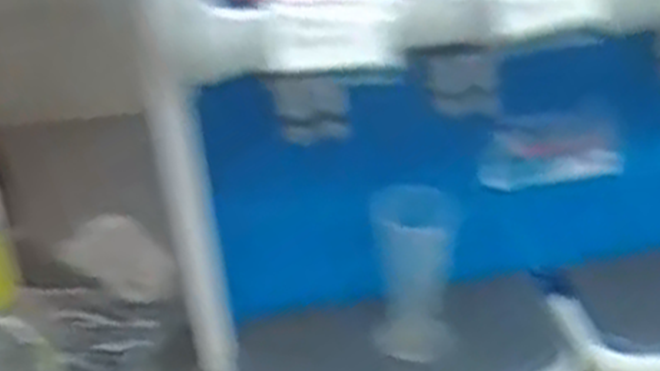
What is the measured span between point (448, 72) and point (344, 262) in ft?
0.562

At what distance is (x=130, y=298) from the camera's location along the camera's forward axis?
902 millimetres

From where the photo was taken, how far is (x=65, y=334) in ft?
2.833

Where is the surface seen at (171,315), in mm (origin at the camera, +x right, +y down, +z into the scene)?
(-126, 104, 913)

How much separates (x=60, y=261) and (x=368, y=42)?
406 mm

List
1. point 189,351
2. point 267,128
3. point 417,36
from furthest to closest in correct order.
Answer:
1. point 189,351
2. point 267,128
3. point 417,36

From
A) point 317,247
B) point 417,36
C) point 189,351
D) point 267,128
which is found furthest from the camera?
point 189,351

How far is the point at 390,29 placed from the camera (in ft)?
2.130

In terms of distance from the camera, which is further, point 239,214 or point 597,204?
point 597,204

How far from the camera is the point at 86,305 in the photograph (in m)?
0.878

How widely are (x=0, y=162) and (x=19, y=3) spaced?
0.639ft

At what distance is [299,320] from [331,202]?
0.354 feet

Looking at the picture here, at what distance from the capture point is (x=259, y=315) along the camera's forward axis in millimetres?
867

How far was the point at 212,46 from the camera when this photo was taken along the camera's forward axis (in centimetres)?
63.8

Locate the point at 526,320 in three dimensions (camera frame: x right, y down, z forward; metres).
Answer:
(0.151, 0.103, 0.876)

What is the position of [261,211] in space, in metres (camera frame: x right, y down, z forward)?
(-0.048, 0.018, 0.806)

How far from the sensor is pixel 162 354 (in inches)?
35.92

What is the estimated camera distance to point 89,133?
4.273ft

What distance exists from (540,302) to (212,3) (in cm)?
38.1

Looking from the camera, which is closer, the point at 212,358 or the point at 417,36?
the point at 417,36

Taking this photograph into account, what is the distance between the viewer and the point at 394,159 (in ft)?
2.662

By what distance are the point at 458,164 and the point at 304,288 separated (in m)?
0.149
